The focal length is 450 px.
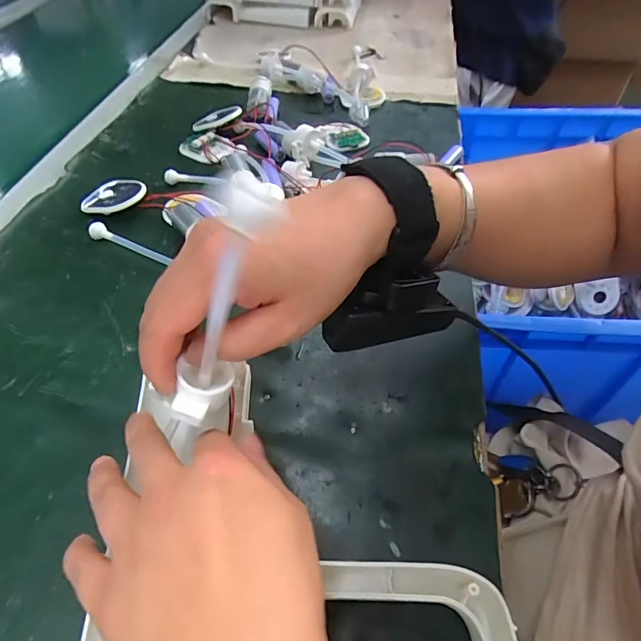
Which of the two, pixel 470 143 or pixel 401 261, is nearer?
pixel 401 261

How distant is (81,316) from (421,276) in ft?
0.812

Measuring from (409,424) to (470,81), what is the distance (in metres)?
1.017

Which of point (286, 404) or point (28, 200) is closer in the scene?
point (286, 404)

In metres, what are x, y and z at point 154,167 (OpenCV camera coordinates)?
(-0.173, -0.159, 0.468)

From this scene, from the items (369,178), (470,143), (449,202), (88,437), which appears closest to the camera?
(369,178)

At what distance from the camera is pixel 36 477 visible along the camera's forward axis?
0.858ft

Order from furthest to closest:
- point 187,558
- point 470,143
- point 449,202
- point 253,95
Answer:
point 470,143, point 253,95, point 449,202, point 187,558

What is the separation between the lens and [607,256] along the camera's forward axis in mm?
279

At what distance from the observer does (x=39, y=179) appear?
0.451 metres

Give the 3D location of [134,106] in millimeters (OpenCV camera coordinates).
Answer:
(-227, -261, 550)

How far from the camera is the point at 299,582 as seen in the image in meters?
0.148

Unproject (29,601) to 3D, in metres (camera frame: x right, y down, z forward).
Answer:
(-0.143, 0.139, 0.222)

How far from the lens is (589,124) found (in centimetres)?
67.2

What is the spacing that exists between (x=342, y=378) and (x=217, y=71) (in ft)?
1.680

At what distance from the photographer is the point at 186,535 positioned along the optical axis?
159mm

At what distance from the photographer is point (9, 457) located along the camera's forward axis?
269 millimetres

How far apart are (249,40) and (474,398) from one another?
688mm

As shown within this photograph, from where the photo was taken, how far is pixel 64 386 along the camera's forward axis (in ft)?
0.959

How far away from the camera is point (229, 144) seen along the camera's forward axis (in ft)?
1.621

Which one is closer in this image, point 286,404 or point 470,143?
point 286,404

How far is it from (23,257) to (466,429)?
36.8cm

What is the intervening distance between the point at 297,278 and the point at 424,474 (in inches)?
5.83
